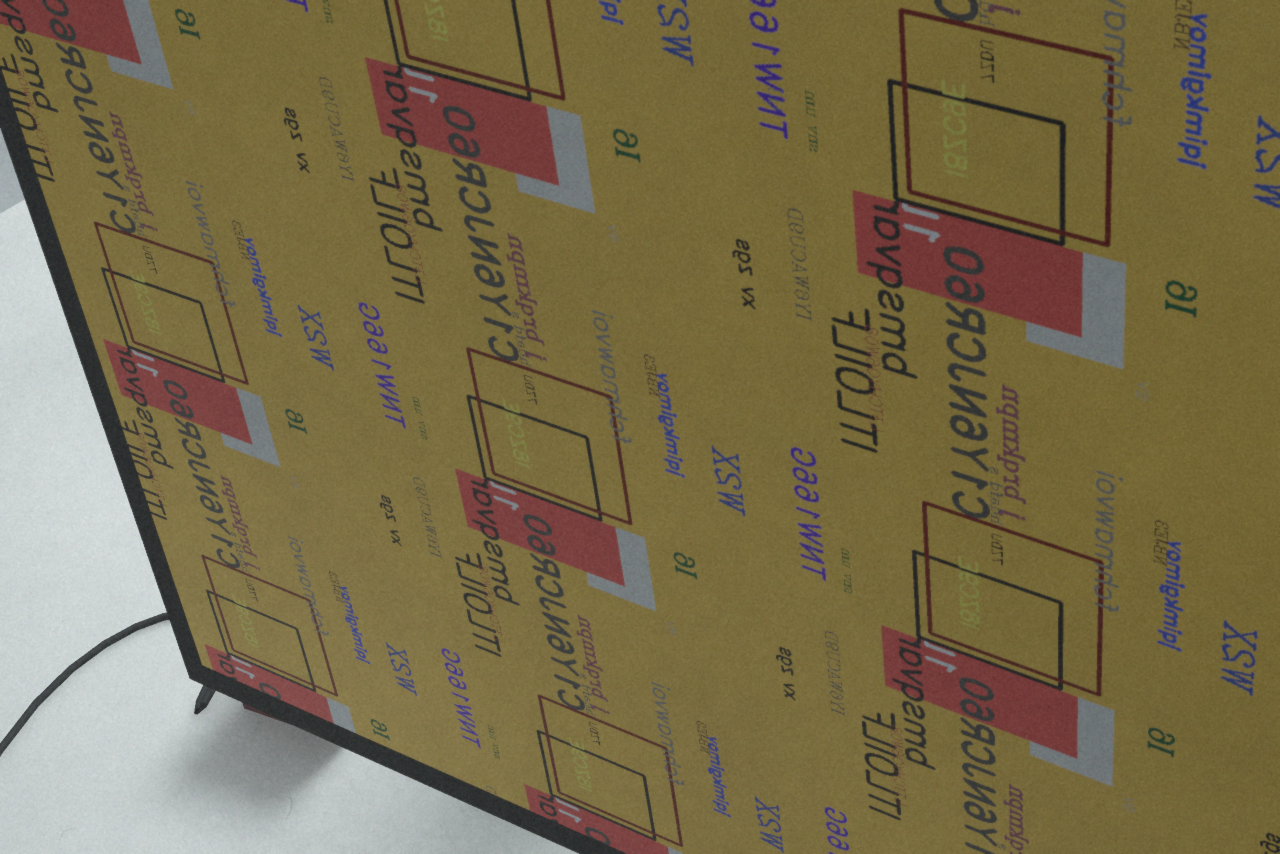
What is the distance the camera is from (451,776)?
0.675m

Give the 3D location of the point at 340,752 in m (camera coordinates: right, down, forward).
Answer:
(-0.110, 0.120, 0.882)

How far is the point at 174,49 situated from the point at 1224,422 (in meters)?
0.249

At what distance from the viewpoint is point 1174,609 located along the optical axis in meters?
0.468

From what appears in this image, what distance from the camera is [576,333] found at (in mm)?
519

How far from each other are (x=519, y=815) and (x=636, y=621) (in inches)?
4.55

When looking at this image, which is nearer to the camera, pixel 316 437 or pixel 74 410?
pixel 316 437

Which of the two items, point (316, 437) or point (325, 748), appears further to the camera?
point (325, 748)

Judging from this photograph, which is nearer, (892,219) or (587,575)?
(892,219)

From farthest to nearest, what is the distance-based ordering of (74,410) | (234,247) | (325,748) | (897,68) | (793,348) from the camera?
(74,410) > (325,748) > (234,247) > (793,348) > (897,68)

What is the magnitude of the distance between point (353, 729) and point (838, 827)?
0.170m

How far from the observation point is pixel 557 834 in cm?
66.1

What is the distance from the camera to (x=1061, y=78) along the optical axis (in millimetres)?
403

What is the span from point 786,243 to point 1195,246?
8.7 centimetres

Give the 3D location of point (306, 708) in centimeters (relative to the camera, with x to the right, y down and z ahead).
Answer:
(-9.7, 8.2, 69.7)

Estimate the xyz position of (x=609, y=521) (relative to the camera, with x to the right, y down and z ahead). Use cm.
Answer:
(-0.7, 2.2, 55.5)

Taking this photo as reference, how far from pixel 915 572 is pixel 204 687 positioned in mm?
469

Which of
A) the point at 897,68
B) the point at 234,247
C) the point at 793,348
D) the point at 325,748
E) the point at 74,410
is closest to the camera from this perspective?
the point at 897,68

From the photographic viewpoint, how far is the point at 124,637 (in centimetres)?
94.0

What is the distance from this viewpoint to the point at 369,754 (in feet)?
2.278

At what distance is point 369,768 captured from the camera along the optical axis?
2.869 feet

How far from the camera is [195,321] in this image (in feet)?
1.974

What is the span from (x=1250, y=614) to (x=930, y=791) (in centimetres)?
11.6
